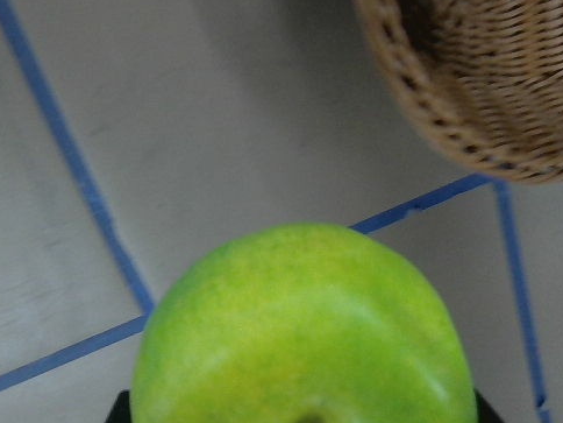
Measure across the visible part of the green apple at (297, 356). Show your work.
Actual size ≈ 7.5 cm
Endpoints: (137, 356), (464, 356)
Size in the image = 464 - 137 = 327 px
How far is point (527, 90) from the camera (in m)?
0.320
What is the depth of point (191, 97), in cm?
30.1
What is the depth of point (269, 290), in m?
0.115
